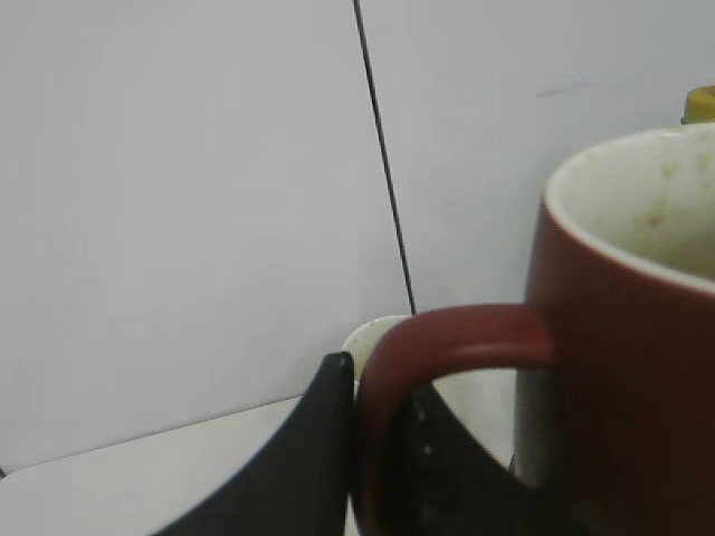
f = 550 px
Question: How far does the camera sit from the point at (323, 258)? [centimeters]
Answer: 44.1 cm or so.

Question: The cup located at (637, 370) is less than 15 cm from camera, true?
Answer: Yes

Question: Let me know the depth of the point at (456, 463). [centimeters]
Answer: It's 7.6 cm away.

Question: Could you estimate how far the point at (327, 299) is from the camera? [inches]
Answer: The point at (327, 299) sits about 18.1 in away.

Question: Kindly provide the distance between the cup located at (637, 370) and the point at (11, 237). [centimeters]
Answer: They're about 42.9 cm apart.

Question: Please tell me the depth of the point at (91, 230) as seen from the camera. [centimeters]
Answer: That's 39.9 cm.

